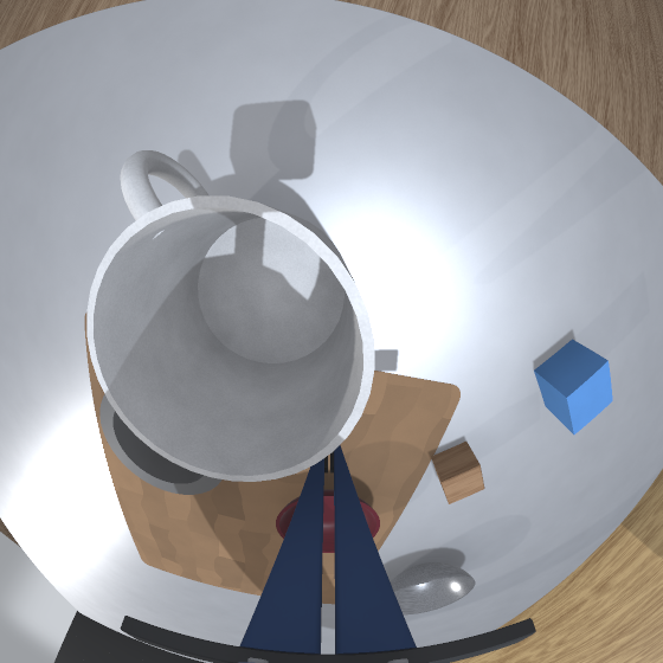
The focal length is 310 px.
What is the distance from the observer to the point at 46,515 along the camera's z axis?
0.883 ft

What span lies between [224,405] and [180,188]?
101 mm

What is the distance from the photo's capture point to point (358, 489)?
22.4 centimetres

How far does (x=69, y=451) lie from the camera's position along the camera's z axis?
0.716 ft

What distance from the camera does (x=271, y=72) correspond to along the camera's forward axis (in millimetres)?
131

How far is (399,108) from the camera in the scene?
0.139 metres

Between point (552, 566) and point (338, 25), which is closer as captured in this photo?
point (338, 25)

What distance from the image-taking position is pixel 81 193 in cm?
14.7

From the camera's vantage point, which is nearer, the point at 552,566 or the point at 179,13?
the point at 179,13

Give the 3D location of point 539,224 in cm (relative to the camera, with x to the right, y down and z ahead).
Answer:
(13.1, -6.8, 16.0)

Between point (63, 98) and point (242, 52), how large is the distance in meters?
0.143

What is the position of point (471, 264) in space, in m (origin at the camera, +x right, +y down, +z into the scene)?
(0.082, -0.039, 0.169)

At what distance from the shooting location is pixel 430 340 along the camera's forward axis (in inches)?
7.24

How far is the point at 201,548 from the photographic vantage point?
259mm

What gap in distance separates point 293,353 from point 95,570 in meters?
0.574

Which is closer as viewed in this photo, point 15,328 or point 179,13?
point 179,13

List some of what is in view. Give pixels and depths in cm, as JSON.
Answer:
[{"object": "mug", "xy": [227, 330], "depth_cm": 17.5}, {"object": "bowl", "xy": [432, 590], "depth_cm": 27.8}, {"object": "cube", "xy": [458, 472], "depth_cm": 18.7}]

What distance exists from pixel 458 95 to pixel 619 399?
29.9 centimetres
